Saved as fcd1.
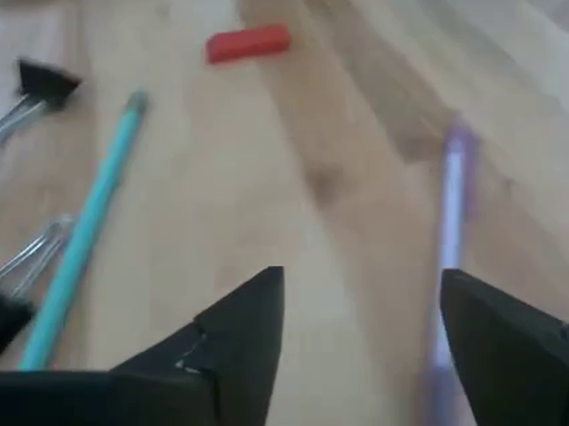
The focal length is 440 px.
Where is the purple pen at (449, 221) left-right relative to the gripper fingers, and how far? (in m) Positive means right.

0.04

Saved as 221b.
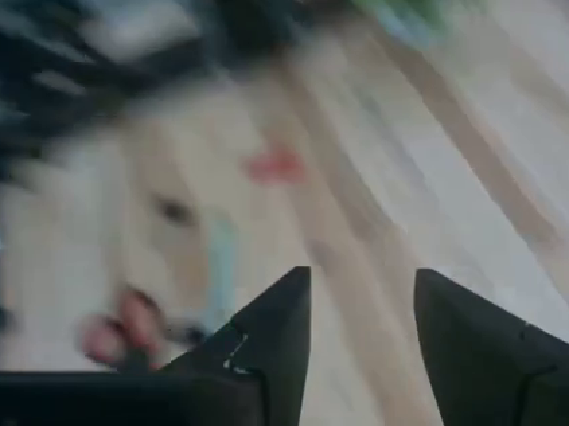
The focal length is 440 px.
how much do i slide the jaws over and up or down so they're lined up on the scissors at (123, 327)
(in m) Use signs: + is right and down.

(-0.20, 0.19)

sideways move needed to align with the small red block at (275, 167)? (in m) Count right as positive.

-0.06

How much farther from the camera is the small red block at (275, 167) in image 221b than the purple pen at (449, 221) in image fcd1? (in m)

0.30

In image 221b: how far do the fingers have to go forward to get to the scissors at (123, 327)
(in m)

0.25

